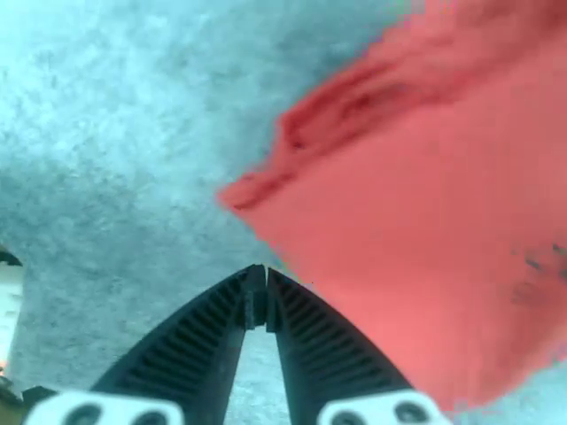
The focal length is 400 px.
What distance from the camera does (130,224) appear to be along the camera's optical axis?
0.169 metres

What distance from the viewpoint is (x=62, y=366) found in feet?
0.681

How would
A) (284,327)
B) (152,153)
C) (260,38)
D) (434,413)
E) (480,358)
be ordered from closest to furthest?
(434,413)
(284,327)
(260,38)
(152,153)
(480,358)

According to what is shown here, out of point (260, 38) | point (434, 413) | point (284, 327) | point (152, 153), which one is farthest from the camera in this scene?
point (152, 153)

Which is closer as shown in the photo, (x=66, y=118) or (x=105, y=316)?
(x=66, y=118)

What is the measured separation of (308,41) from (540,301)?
0.478 feet

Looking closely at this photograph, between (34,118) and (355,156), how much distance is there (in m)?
0.115

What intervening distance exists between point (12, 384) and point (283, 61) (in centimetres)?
21.4

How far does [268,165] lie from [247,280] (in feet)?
0.158

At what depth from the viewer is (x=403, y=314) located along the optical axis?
0.607 ft

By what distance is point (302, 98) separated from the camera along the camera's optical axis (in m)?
0.142

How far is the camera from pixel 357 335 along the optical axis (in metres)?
0.098

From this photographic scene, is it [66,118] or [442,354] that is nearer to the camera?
[66,118]

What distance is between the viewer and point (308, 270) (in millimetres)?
179

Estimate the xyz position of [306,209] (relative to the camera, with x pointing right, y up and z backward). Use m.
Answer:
(0.006, 0.001, -0.160)

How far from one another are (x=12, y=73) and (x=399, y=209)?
14.6 centimetres

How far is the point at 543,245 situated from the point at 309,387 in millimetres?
129

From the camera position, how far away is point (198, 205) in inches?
6.54

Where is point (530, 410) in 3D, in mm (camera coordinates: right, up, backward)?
(138, -115, -231)

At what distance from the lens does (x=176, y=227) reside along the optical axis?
0.171 meters

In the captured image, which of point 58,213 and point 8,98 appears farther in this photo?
point 58,213

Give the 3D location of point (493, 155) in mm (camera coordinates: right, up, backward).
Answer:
(72, 21, -144)

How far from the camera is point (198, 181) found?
0.524 feet
